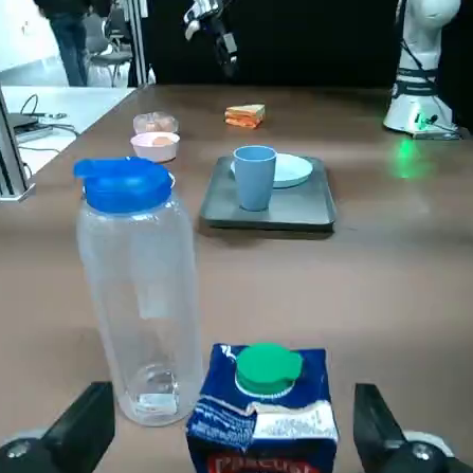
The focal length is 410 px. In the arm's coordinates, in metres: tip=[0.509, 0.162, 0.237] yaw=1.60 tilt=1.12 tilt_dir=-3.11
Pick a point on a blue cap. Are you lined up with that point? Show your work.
Blue cap: at (121, 185)
Where the gripper would land if it went straight down: (239, 458)
Offset right in the image ≈ -0.089 m
Offset up in the image ≈ 0.159 m
Image right, in the arm's axes = (cos(yaw), sin(yaw)) = (cos(1.60), sin(1.60)) = (-0.029, 1.000)
Image up, in the arm's axes = (-sin(yaw), cos(yaw)) = (-1.000, -0.029)
Move = offset right × image right + offset up × image up = -0.089 × (-0.029, 1.000) + 0.159 × (-1.000, -0.029) = (-0.156, -0.094) m
New position = tip + move = (0.509, 0.162) + (-0.156, -0.094) = (0.353, 0.068) m
Distance to move = √((-0.156)² + (-0.094)²) = 0.182 m
Lined up (within 0.02 m)? 0.182 ≥ 0.02, so no
